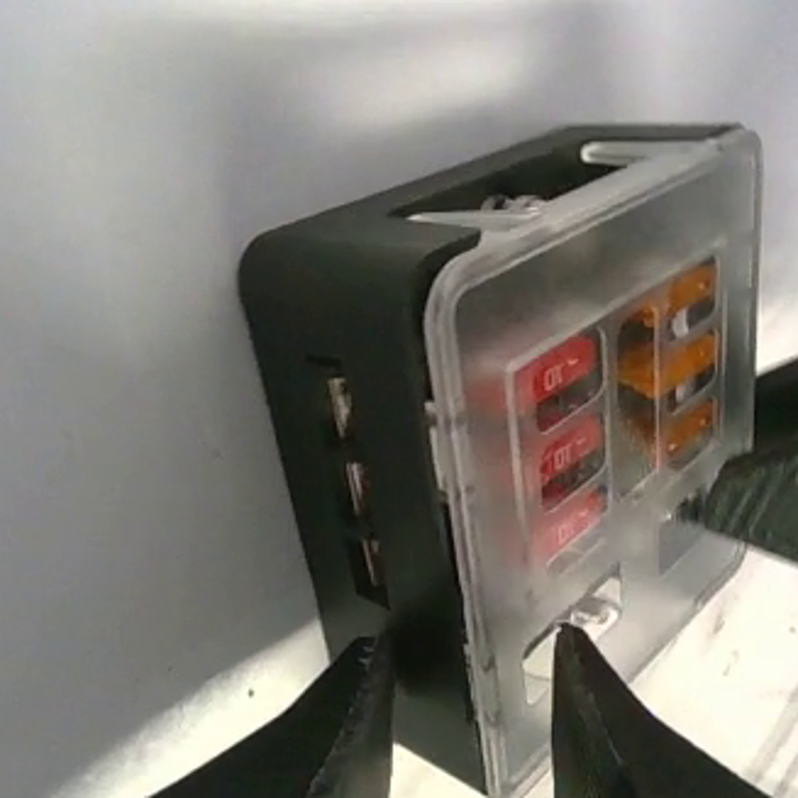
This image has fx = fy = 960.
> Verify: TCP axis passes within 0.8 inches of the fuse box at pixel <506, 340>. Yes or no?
no
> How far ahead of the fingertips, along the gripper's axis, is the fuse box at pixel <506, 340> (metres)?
0.011
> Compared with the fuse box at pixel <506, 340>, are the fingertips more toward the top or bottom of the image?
bottom
